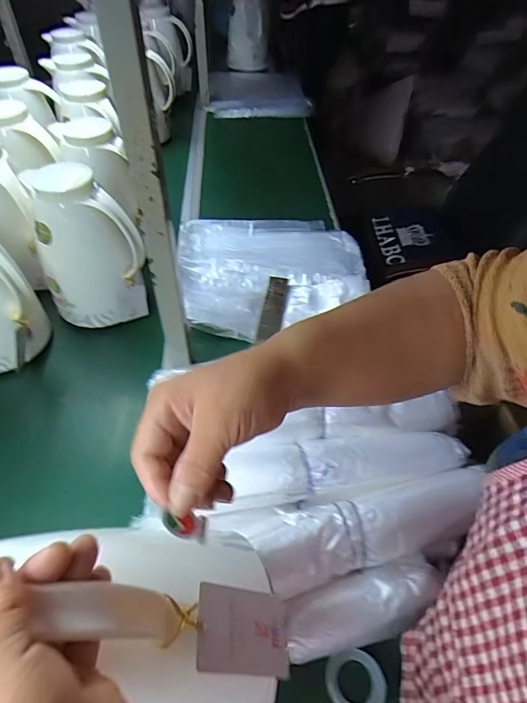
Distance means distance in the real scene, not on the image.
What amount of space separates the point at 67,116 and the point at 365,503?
0.995m

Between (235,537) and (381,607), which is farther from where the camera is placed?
(381,607)

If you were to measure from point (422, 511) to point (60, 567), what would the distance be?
0.398m

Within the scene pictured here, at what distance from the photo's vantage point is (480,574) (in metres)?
0.267

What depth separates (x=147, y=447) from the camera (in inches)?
9.63

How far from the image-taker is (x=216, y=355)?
75.3 centimetres

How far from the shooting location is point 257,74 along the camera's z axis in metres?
1.883

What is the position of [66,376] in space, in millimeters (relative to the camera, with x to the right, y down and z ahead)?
(-342, 43, 745)

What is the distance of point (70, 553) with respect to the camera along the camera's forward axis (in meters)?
0.216

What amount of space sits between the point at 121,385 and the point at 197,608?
0.563 meters

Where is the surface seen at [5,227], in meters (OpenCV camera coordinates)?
(-0.456, -0.220, 0.759)

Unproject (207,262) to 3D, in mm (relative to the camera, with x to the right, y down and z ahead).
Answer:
(-117, -188, 904)

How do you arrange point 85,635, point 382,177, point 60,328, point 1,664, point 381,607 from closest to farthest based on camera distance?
point 1,664
point 85,635
point 381,607
point 60,328
point 382,177

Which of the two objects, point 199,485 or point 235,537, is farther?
point 235,537

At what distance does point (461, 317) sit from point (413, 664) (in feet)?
0.886

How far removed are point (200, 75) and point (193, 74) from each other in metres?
0.027

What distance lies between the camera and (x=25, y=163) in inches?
32.98

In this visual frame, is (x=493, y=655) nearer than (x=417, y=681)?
Yes

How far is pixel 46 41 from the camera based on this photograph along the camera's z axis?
47.98 inches

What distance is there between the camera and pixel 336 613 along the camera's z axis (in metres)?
0.444

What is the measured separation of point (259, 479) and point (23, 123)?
2.677 ft

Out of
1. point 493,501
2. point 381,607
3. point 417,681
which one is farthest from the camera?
point 381,607

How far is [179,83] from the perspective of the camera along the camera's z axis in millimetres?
1539
